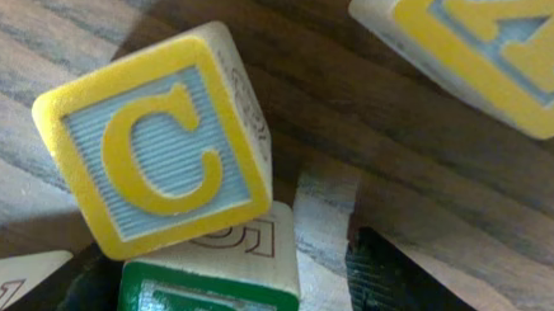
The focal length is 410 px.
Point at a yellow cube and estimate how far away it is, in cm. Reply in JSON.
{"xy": [154, 131], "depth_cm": 6.2}
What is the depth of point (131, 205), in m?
0.07
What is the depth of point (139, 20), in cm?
8.8
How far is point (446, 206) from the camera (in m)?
0.09
